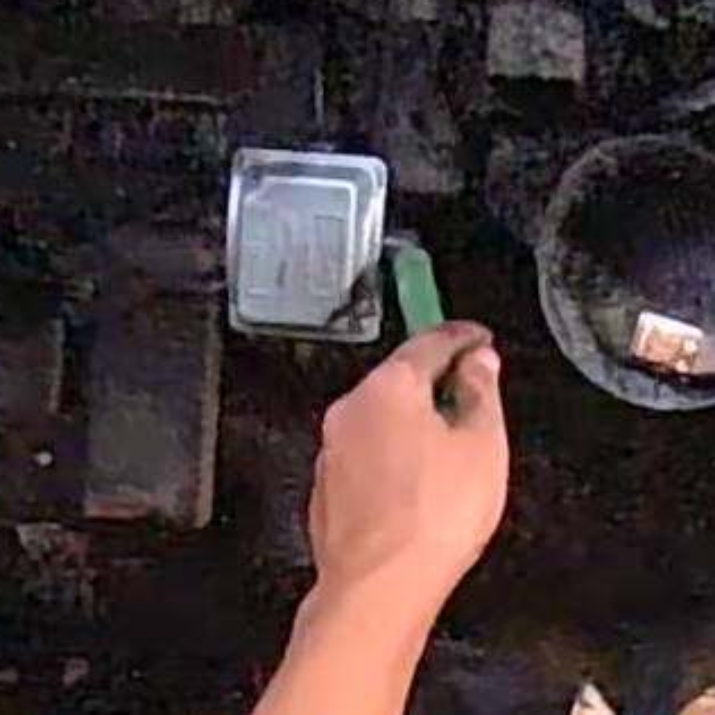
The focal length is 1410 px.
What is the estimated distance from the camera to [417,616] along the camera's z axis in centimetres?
47.7

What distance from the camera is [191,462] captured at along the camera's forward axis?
1191mm

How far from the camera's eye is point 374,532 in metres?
0.486

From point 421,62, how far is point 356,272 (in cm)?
10.6

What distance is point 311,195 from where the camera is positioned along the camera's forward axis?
65.6cm

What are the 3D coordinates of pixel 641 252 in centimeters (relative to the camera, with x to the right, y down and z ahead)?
(13.5, -5.0, 66.3)

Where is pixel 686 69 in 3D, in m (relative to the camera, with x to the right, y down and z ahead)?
(0.147, -0.129, 0.627)

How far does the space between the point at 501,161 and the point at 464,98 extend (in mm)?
34

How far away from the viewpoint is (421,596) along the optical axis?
48.3 centimetres

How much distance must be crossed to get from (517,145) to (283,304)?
0.431 ft

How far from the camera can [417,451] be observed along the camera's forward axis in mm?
516

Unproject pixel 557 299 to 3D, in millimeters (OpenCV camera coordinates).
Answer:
(95, -27, 667)

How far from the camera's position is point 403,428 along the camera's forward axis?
1.725 feet

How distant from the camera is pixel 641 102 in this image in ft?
2.088

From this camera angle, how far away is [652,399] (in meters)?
0.665
